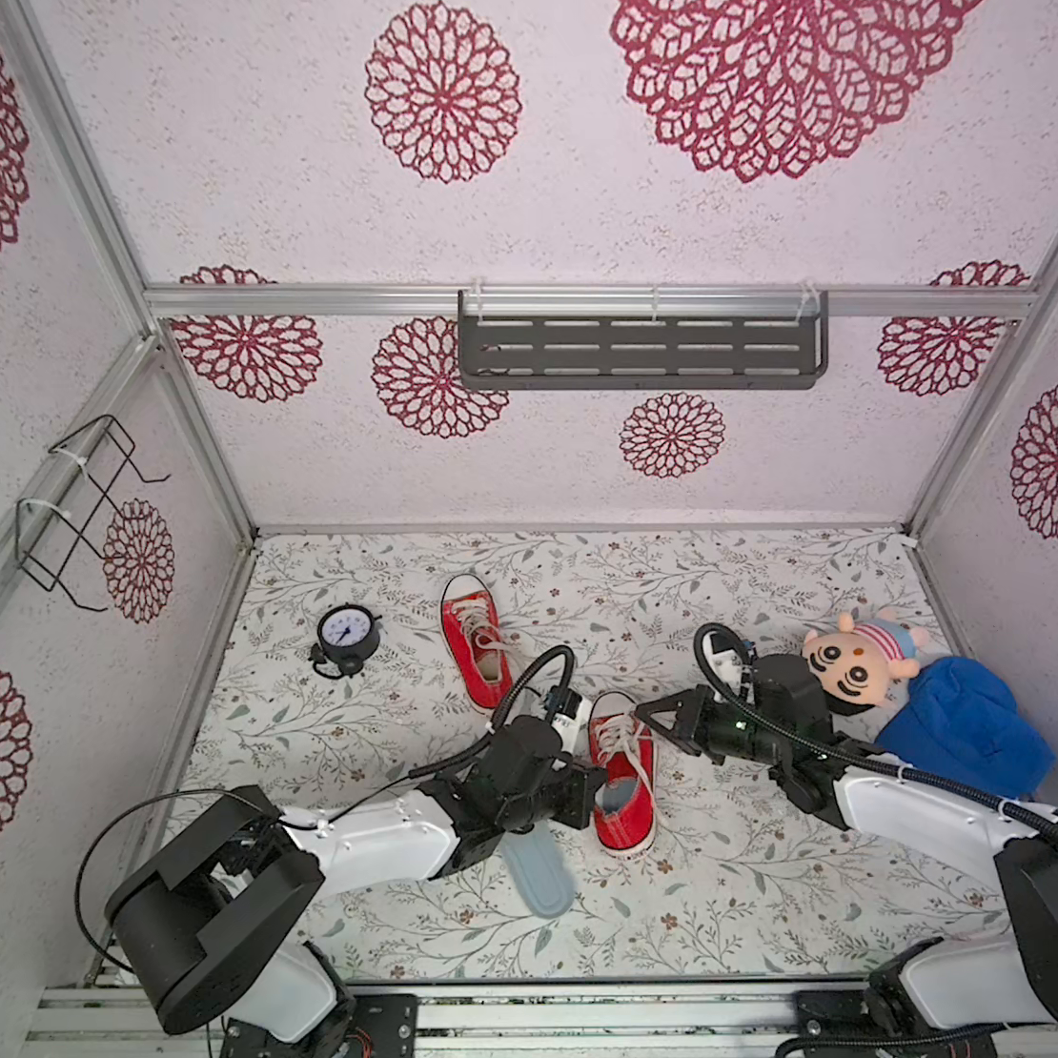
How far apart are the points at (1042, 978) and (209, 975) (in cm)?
53.3
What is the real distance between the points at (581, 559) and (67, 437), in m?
0.730
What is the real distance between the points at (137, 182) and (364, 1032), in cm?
100.2
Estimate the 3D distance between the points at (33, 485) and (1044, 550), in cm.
126.0
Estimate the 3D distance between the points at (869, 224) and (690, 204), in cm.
22.9
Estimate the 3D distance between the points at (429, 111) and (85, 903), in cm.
82.8
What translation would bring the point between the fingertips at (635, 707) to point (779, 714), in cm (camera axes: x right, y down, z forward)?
12.5, -1.7, -15.0
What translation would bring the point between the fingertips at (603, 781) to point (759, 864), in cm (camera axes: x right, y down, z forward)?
19.2, 10.5, 0.7
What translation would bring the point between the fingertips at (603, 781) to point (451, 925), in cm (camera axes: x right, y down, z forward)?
-18.1, 16.0, -3.7
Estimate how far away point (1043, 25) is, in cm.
74.1
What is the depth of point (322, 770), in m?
0.951
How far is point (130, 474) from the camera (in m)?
0.869
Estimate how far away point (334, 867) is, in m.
0.495
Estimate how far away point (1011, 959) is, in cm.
51.9
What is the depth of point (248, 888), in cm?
44.8
